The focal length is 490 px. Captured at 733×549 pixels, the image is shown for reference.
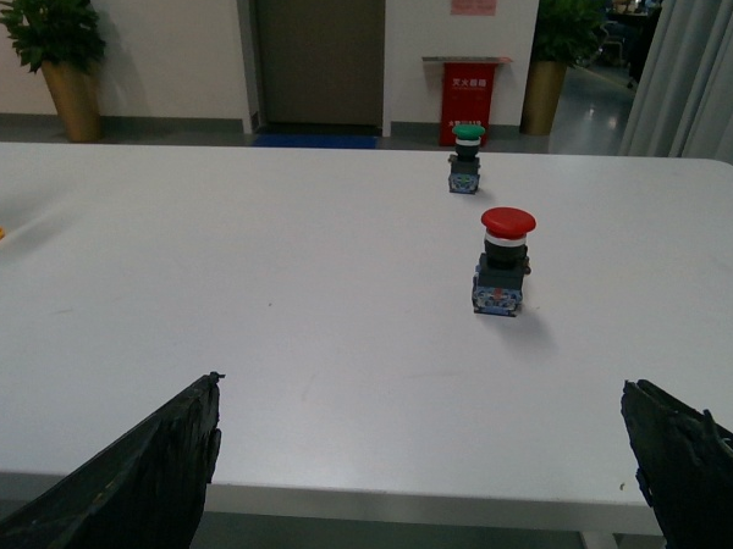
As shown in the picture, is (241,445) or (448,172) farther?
(448,172)

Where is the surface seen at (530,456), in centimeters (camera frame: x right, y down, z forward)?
(8.8, 9.8, 25.6)

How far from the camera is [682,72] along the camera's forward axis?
119.7 centimetres

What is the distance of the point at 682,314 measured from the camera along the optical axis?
0.373 metres

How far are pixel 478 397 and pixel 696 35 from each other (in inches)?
51.34

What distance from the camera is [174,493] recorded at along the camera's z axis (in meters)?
0.080

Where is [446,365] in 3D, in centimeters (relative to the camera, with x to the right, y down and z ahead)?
(5.3, 6.0, 32.0)

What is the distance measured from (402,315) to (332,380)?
0.086 meters

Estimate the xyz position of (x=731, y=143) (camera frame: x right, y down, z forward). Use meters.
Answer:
(0.812, -0.293, 1.063)

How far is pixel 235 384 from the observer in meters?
0.305

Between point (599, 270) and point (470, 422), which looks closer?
point (470, 422)

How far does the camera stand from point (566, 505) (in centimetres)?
23.4

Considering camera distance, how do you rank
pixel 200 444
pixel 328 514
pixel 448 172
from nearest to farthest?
pixel 200 444 < pixel 328 514 < pixel 448 172

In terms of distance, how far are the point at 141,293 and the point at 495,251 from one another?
282 millimetres

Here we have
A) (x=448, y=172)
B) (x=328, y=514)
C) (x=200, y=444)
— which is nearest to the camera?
(x=200, y=444)

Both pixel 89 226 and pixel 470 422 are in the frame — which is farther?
pixel 89 226

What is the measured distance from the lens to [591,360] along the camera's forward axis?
1.064 feet

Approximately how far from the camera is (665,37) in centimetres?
124.8

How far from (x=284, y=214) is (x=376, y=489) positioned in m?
0.355

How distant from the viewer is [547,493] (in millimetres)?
237

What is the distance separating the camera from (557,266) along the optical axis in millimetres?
434

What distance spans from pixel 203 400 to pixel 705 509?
88 mm

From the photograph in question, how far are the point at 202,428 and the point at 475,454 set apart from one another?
0.662 ft
